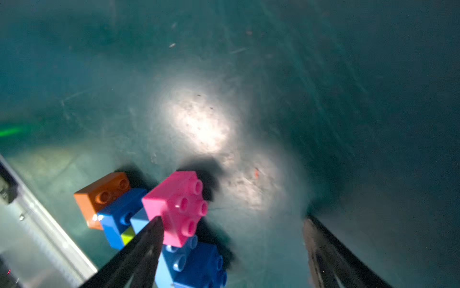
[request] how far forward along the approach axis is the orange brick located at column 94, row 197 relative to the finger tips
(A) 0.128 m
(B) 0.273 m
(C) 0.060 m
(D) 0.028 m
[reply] (D)
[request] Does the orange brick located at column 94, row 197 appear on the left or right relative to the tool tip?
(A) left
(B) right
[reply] (A)
